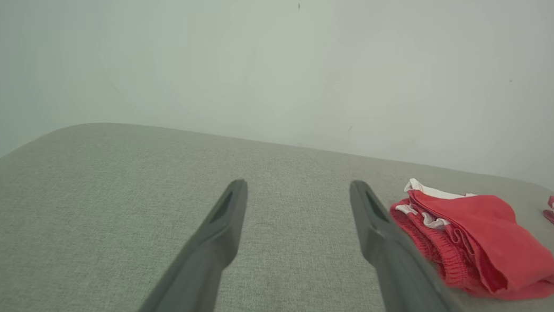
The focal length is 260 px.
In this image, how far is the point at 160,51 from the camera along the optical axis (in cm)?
60.1

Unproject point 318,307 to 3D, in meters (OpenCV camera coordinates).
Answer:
(0.034, 0.126, 0.202)

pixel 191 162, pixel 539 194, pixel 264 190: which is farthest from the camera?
pixel 539 194

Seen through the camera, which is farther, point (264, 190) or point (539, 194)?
point (539, 194)

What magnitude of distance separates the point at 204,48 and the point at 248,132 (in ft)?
0.703

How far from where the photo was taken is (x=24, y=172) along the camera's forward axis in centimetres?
31.1

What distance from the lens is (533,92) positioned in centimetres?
65.0

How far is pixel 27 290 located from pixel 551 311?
1.554 feet

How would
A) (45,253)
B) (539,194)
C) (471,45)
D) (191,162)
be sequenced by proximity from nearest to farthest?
(45,253) < (191,162) < (539,194) < (471,45)

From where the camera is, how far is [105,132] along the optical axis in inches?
17.23

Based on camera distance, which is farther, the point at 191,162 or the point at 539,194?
the point at 539,194

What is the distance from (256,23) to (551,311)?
65.7cm

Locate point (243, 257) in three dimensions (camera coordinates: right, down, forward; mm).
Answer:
(-31, 94, 233)

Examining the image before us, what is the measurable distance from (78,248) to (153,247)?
0.062 m

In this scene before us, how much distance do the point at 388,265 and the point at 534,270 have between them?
26.1 centimetres

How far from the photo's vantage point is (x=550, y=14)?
57.3 cm

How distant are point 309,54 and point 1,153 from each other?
0.843 m

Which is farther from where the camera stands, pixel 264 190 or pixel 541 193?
pixel 541 193

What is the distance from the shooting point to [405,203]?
0.298 meters

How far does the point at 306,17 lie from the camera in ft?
1.906

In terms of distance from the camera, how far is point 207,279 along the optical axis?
68 mm

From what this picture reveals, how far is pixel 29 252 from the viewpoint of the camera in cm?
21.4

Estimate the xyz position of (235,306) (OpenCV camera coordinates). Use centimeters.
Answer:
(-3.3, 11.9, 19.4)
